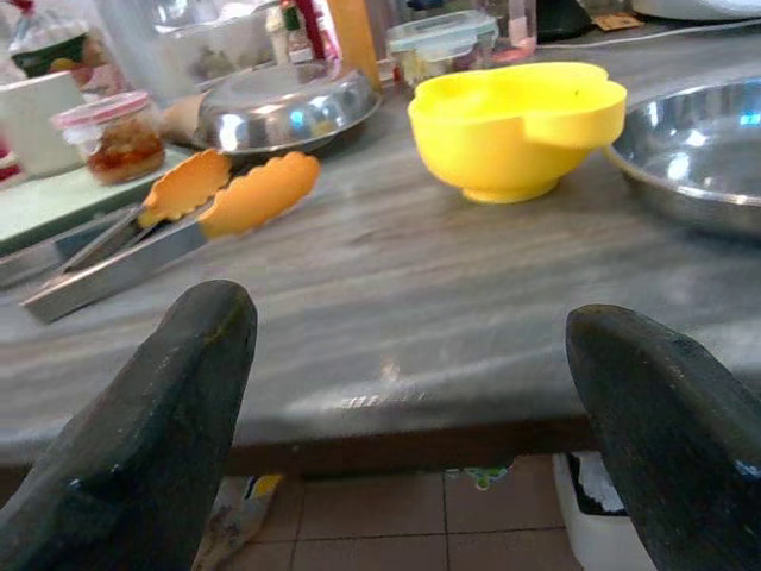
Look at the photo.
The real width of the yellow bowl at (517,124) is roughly 10.3 centimeters.
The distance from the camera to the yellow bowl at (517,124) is 22.5 centimeters.
